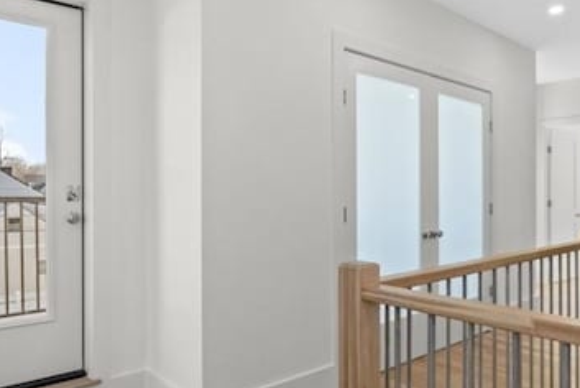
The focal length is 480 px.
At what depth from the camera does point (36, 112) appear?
105 inches

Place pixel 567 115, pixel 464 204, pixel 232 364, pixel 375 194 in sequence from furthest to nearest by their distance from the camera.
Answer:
pixel 567 115 > pixel 464 204 > pixel 375 194 > pixel 232 364

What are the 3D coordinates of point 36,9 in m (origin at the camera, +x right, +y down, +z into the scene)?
(-1.30, -0.96, 2.64)

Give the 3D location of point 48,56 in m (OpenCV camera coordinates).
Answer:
(-1.27, -0.73, 2.69)

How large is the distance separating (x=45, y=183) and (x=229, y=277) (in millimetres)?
1118

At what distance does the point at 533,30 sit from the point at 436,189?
1889 mm

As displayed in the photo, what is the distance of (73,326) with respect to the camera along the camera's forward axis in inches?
108

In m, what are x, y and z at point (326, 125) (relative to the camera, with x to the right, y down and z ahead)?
(0.22, -0.41, 2.84)

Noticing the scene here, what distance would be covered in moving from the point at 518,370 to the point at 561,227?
19.1 feet

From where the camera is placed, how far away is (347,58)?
2.98 meters

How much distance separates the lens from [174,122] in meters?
2.60

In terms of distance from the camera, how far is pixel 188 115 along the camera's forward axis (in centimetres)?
248

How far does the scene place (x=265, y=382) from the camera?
8.37 ft

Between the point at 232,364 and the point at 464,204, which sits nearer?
the point at 232,364

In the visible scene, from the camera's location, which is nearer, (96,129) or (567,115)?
(96,129)

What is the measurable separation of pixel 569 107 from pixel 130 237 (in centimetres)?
553

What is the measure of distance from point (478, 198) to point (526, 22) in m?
1.56

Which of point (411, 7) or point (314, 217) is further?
point (411, 7)

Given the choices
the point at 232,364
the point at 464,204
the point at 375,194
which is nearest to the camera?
the point at 232,364

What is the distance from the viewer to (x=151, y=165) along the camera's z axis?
9.25 ft

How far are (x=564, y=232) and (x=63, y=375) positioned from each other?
586 cm

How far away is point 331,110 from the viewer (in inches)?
113

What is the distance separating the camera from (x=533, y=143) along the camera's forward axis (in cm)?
455
